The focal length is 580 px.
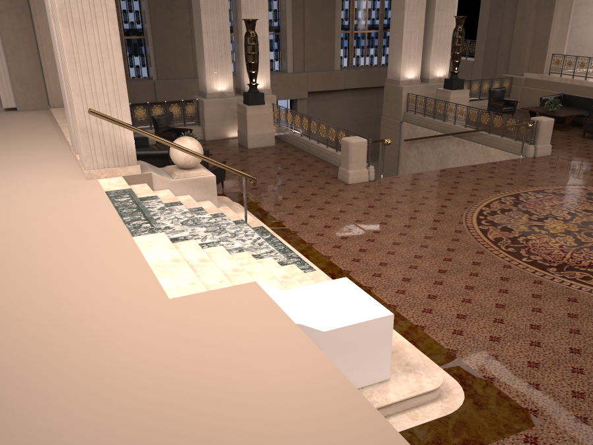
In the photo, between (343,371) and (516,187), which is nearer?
(343,371)

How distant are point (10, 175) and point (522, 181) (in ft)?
29.4

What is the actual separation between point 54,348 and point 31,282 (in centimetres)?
124

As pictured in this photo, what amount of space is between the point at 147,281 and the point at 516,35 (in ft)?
58.3

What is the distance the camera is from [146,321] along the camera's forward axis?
4414mm

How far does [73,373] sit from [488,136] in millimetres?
12616

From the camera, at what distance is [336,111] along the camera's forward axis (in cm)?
2478

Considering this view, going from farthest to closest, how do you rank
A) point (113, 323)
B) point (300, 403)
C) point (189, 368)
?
point (113, 323) > point (189, 368) > point (300, 403)

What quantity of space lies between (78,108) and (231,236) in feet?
8.90

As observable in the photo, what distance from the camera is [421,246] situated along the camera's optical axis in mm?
8330

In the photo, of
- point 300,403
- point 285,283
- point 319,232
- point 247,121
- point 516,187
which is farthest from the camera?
point 247,121

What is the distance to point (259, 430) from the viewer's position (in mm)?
3201

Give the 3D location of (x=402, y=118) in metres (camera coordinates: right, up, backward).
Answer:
(3.10, 3.01, -17.47)

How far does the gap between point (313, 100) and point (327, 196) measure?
46.6ft

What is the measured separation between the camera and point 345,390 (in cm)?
354

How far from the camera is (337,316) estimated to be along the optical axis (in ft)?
15.6

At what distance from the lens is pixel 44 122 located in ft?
40.0

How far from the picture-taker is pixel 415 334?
602cm

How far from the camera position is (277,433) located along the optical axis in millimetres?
3172

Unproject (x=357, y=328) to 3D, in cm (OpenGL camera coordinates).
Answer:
(50, -87, -468)

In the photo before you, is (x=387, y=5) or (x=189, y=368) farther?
(x=387, y=5)

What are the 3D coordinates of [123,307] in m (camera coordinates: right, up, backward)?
(-1.39, -0.68, -4.64)

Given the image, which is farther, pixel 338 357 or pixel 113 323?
pixel 338 357
